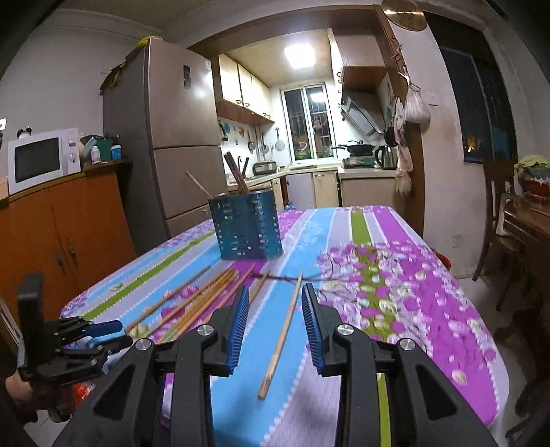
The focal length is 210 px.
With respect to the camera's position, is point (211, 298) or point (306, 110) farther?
point (306, 110)

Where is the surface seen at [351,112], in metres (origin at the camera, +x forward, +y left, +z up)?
(2.215, -0.977, 1.526)

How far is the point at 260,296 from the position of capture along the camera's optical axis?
311 mm

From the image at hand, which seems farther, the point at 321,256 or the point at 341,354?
the point at 321,256

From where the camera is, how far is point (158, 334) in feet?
0.786

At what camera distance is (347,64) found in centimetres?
117.6

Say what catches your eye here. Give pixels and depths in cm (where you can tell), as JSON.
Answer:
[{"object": "orange cabinet", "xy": [62, 234]}, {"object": "holder", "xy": [246, 225], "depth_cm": 42.3}, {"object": "microwave", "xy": [43, 160]}, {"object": "single chopstick", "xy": [280, 339], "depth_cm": 21.6}, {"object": "fridge", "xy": [172, 138], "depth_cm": 90.9}, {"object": "table", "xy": [430, 309], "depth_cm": 20.0}]

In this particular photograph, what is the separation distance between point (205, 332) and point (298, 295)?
23.7 cm

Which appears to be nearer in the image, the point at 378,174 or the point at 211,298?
the point at 211,298

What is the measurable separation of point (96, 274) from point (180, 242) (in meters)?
0.560

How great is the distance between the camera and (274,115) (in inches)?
124.84

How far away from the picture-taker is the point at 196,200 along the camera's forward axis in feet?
3.604

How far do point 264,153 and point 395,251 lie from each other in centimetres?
341.3

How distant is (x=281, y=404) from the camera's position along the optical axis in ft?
0.451

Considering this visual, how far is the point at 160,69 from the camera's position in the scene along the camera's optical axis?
732 millimetres

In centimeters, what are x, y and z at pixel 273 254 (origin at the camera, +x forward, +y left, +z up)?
(43.9, 0.0, -4.2)

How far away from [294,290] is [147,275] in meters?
0.358

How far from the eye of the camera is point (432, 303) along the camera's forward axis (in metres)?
0.208
